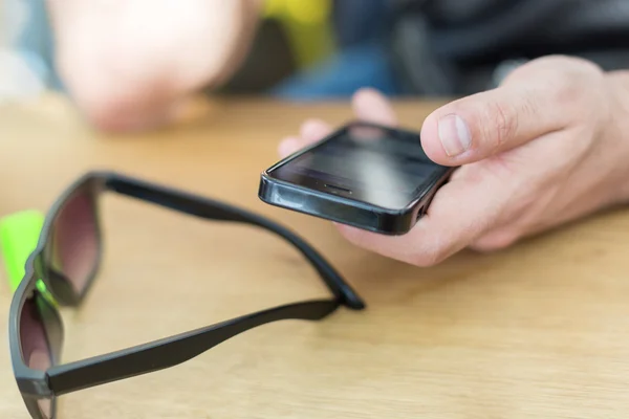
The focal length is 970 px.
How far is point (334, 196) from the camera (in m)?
0.34
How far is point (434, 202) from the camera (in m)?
0.38
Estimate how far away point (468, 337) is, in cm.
37.8
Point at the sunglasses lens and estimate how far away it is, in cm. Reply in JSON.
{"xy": [76, 241], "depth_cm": 43.1}
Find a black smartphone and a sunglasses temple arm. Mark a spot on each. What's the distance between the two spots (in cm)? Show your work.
Black smartphone: at (359, 179), depth ≈ 37.1 cm
Sunglasses temple arm: at (173, 348), depth ≈ 33.3 cm
Gap across the image ≈ 8.8 cm
Depth gap = 37.1 - 33.3 = 3.8 cm
Total distance = √(gap across the image² + depth gap²) = √(8.8² + 3.8²) = 9.6 cm
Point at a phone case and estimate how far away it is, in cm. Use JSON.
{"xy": [348, 205], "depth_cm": 34.1}
